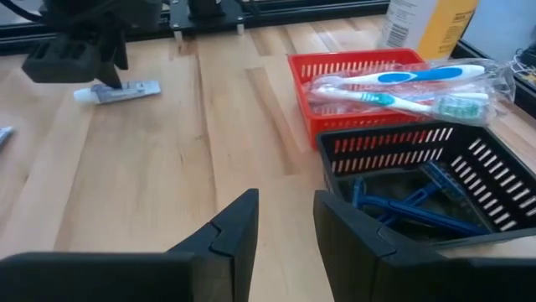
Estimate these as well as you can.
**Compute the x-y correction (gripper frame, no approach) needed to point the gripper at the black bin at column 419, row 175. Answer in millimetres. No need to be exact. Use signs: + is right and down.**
+138, +58

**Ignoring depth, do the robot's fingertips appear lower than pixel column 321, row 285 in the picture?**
no

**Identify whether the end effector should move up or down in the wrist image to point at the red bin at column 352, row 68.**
up

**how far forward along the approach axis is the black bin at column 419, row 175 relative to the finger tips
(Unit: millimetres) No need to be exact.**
145

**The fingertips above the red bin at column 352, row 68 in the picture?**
no

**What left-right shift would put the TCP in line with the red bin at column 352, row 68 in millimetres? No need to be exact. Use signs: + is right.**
+92

